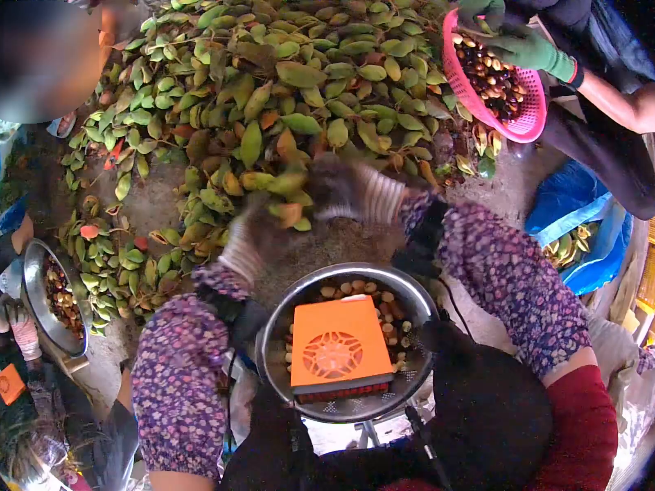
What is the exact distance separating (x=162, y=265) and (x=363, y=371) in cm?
46.2

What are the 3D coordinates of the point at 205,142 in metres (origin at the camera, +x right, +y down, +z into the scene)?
(-0.219, -0.190, 0.390)

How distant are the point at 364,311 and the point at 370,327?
0.069ft

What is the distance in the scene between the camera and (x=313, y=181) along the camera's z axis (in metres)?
0.389

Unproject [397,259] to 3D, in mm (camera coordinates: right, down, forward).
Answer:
(146, 29, 513)

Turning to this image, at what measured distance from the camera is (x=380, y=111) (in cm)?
41.2

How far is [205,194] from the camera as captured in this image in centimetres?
39.1

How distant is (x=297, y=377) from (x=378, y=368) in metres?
0.069

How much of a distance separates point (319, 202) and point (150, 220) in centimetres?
37.0

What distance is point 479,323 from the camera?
0.596 metres

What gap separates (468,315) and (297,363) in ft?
1.851

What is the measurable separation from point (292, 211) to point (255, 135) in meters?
0.137

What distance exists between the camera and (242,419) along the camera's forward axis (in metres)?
0.390

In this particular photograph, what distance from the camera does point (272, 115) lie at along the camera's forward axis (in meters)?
0.358

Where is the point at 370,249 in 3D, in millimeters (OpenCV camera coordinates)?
(86, 8, 496)

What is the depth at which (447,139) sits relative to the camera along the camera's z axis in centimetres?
45.3

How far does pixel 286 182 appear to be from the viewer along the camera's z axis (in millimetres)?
361

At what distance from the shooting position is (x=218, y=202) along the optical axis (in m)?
0.392
